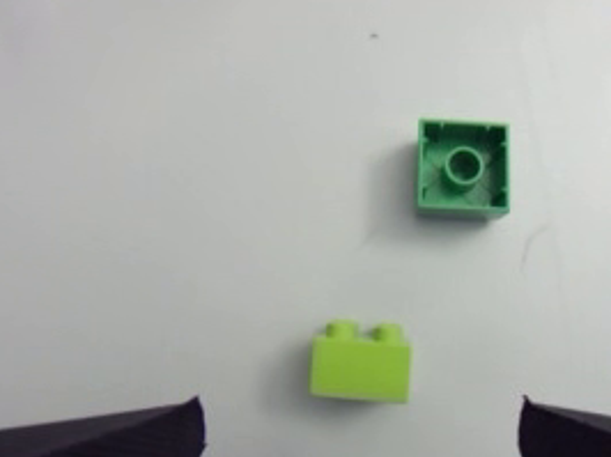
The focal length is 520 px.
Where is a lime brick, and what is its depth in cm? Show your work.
Position in the image: (364, 366)
Edge pixels: (311, 359), (410, 366)
Size in the image = sqrt((410 - 311)^2 + (366 - 359)^2) = 99 px
True size: about 3.1 cm
Distance from the camera = focal length * true size / size in the image = 520 * 3.1 / 99 = 16.3 cm
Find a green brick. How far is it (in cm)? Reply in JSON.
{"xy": [465, 168], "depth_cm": 18.1}
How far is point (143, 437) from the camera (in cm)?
8.0
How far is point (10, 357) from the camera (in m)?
0.206
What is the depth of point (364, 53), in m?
0.197
